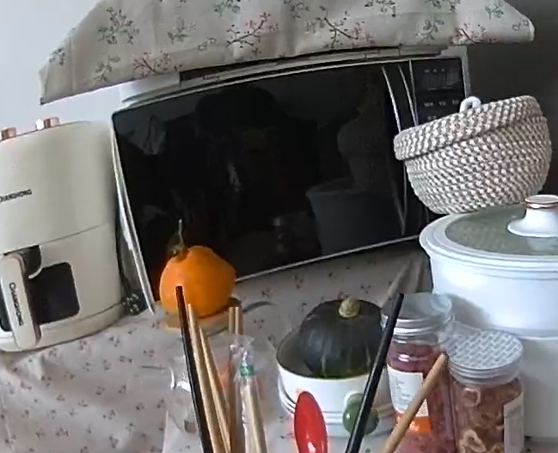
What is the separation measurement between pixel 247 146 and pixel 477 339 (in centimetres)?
36.8

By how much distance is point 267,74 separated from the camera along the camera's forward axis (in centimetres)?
62.2

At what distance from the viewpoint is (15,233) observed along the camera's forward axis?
64.7cm

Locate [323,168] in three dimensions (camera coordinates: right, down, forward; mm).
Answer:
(53, -73, 660)

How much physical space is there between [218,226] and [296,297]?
152 millimetres

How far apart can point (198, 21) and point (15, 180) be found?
0.986 ft

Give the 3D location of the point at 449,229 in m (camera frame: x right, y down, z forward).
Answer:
(0.159, 0.000, 0.485)

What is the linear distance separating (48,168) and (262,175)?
28.6 cm

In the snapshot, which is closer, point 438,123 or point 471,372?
point 471,372

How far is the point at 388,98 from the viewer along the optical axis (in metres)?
0.650

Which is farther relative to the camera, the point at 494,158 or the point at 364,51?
the point at 364,51

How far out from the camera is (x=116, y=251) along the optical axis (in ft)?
2.427

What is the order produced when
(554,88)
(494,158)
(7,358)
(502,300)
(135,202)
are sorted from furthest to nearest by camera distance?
(554,88) → (7,358) → (135,202) → (494,158) → (502,300)

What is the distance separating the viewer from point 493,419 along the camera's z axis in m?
0.354

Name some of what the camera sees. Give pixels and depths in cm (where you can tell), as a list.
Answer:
- dark green squash [332,335]: 49.7 cm
- red spoon [309,451]: 26.5 cm
- white bowl [319,395]
- white electric pot [547,322]: 36.2 cm
- black chopstick [358,425]

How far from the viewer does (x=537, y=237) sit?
42.0 centimetres

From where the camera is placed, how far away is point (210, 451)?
269 millimetres

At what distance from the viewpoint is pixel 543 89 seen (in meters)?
0.751
